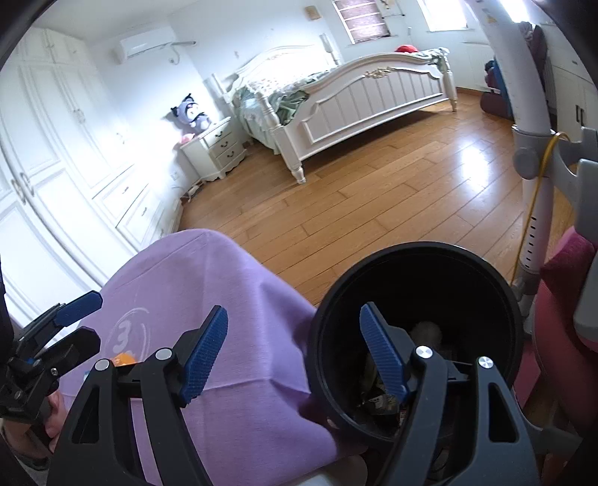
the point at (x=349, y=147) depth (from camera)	169.7 cm.
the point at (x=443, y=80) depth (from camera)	138.2 cm.
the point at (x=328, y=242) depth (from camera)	104.1 cm.
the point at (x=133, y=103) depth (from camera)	177.3 cm.
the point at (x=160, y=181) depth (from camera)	205.7 cm.
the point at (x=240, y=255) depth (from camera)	27.1 cm.
